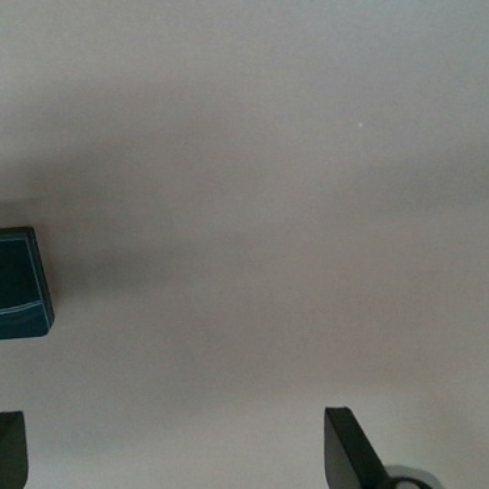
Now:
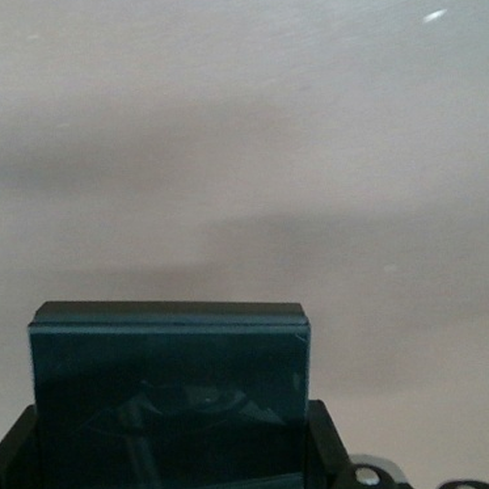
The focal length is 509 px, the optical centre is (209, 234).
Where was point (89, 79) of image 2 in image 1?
out of view
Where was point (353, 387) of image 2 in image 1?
[339, 205]
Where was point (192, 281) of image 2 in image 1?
[238, 124]
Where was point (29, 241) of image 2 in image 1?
[135, 92]
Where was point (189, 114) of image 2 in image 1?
[245, 10]
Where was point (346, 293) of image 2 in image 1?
[338, 137]
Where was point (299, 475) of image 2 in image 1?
on the gripper
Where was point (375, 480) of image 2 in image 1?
on the gripper
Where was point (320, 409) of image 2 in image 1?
on the gripper
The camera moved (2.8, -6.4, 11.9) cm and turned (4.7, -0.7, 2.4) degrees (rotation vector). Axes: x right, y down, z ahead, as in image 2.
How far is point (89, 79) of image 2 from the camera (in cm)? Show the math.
Match in image 1: out of view, so can't triangulate
Estimated depth ~ 18.8 cm
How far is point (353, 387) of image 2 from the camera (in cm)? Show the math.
Match in image 1: (339, 205)
Lens distortion: small
Corrected for the turn = (339, 205) rotated by (-4.7, 0.7, -2.4) degrees = (345, 241)
Parallax in y = 241 - 387 = -146 px
Pixels from centre = 241 - 234 = 7 px
Depth = (focal length * move down - pixels from centre * move ahead) / parallax = (509 * (-6.4) - 7 * 11.9) / (-146) = (-3257.6 - 83.3) / (-146) = -3340.9 / (-146) = 22.9 cm
